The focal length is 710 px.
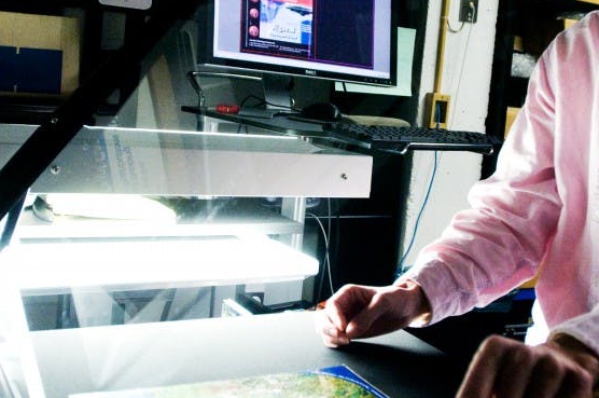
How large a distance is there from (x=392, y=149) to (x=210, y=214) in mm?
448

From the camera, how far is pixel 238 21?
1.26m

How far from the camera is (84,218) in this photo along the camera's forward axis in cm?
119

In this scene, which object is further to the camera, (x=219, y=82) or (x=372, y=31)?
(x=219, y=82)

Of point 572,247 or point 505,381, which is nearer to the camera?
point 505,381

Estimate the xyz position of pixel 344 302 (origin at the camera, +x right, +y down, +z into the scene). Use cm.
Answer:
(5, 10, 74)

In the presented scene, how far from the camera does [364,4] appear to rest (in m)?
1.38

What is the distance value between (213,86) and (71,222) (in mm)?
800

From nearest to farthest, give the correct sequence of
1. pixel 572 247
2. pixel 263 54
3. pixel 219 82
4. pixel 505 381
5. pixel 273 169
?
pixel 505 381 < pixel 273 169 < pixel 572 247 < pixel 263 54 < pixel 219 82

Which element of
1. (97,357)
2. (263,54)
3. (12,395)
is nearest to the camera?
(12,395)

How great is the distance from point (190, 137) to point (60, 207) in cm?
45

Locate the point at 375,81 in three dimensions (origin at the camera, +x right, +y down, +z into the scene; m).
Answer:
(0.15, -0.24, 1.43)

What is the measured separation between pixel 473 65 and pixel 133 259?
6.85 ft

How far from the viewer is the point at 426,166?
9.18 ft

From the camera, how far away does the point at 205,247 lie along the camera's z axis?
1.24 metres

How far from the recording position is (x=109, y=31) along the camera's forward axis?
230 cm

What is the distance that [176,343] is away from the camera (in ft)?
2.20

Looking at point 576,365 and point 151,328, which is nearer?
point 576,365

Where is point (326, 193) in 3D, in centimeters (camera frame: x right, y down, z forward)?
(3, -1, 90)

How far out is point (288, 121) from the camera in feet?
3.81

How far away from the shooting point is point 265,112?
1.29m

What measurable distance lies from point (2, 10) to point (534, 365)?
2.23m

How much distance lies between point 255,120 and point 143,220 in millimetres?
257
